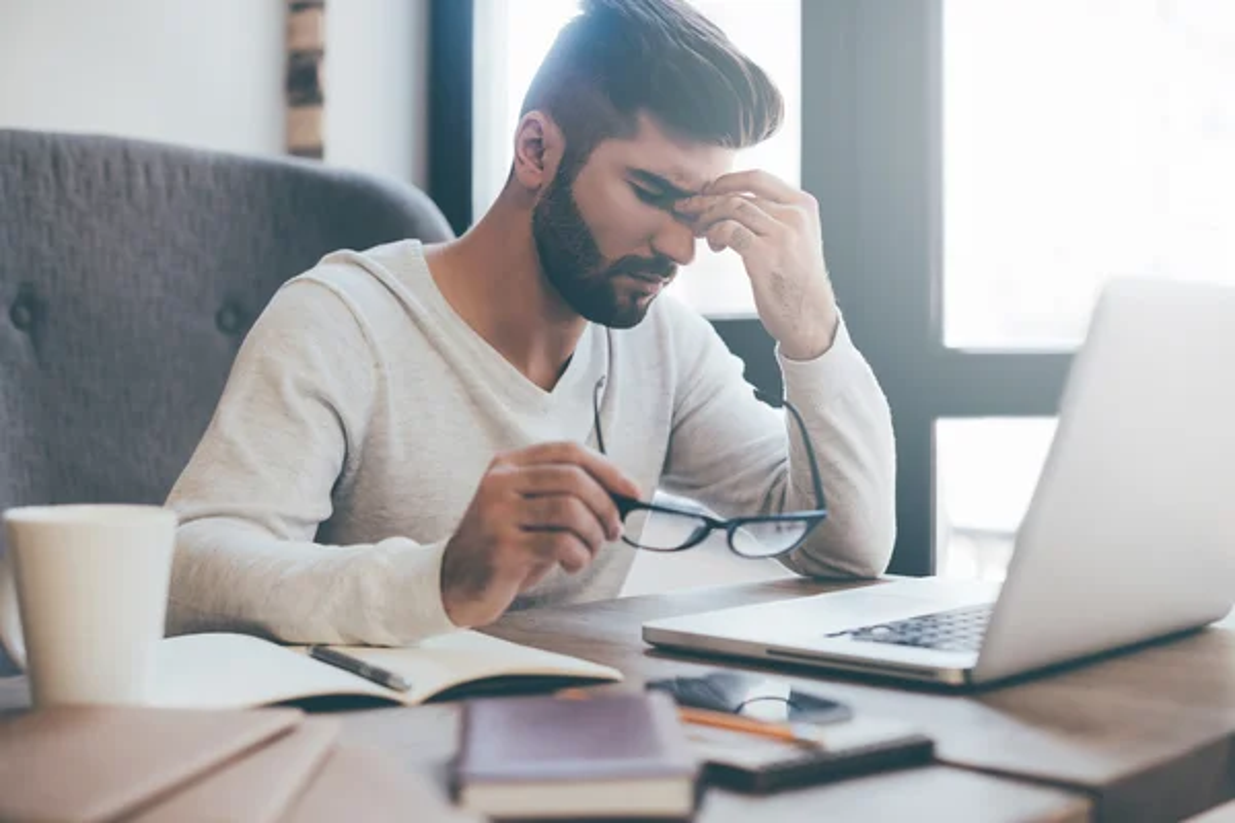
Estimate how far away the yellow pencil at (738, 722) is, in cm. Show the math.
Opposite edges: (677, 712), (797, 735)
Physical size parallel to the image plane ≈ 6.2 cm
Size in the image = sqrt((797 - 677)^2 + (735 - 712)^2) = 122 px
Focal length ≈ 1310 px
Distance from the camera = focal length * physical size / size in the image = 1310 * 6.2 / 122 = 66.6 cm
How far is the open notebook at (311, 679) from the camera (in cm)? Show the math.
Opposite edges: (154, 676), (618, 670)
Physical size parallel to the image plane ≈ 28.3 cm
Size in the image = sqrt((618 - 154)^2 + (676 - 670)^2) = 464 px
Distance from the camera = focal length * physical size / size in the image = 1310 * 28.3 / 464 = 79.9 cm
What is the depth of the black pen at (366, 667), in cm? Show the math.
Opposite edges: (309, 648), (410, 688)
Physical size parallel to the image plane ≈ 6.7 cm
Size in the image = sqrt((410 - 309)^2 + (688 - 648)^2) = 109 px
Distance from the camera = focal length * physical size / size in the image = 1310 * 6.7 / 109 = 80.5 cm
